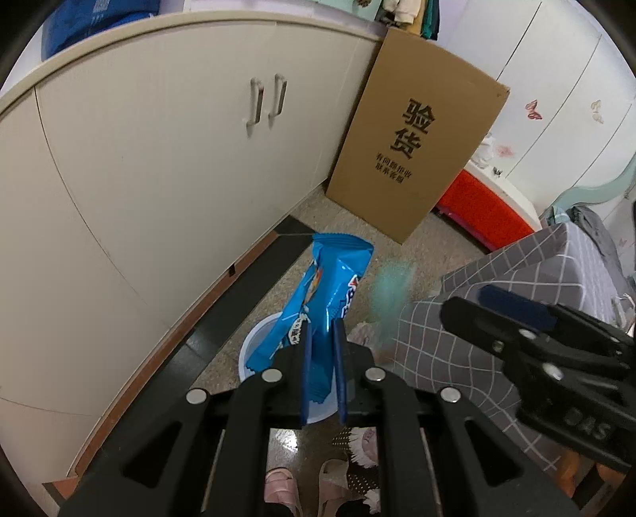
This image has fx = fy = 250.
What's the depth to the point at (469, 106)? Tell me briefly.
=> Somewhere near 54.5 cm.
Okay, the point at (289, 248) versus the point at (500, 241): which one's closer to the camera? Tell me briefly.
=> The point at (289, 248) is closest.
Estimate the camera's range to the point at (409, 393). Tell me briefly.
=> Estimated at 6.7 cm.
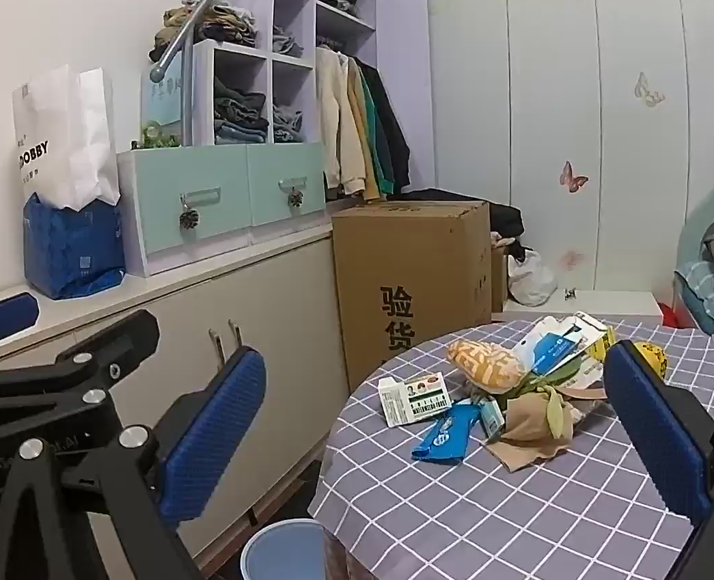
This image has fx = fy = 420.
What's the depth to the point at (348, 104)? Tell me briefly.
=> Somewhere near 142.4 cm.
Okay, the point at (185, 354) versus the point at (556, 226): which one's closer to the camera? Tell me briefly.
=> The point at (185, 354) is closest.
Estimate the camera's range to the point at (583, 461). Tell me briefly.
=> Estimated at 34.9 cm.
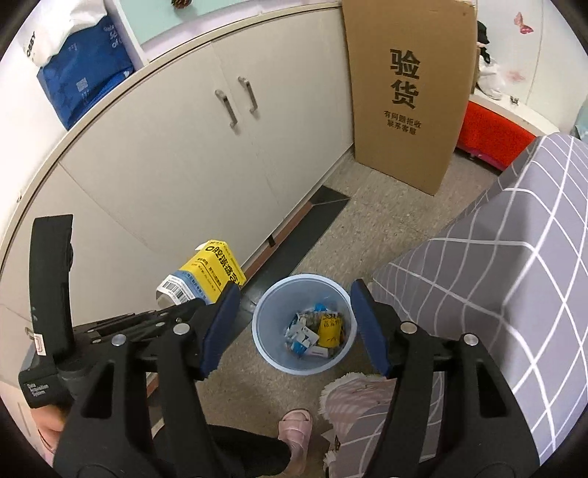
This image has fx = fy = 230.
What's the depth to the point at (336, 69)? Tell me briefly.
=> Somewhere near 67.2 cm.
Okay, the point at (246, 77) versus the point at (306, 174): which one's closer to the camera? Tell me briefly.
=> The point at (246, 77) is closest.
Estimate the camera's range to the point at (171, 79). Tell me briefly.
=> Estimated at 32.1 cm.
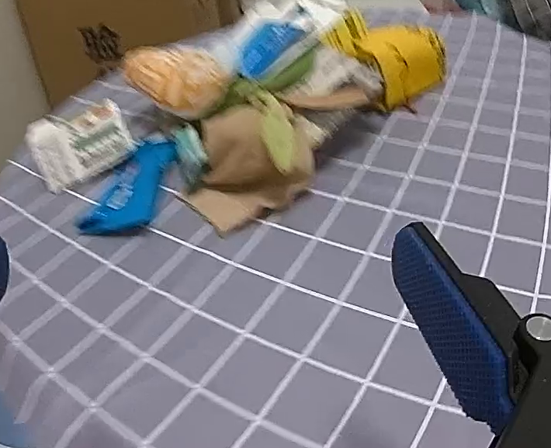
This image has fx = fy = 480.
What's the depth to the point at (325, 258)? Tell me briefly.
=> Somewhere near 27.4 cm.
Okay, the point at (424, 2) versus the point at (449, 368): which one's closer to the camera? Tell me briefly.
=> The point at (449, 368) is closest.
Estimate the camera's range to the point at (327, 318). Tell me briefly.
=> Estimated at 24.4 cm.
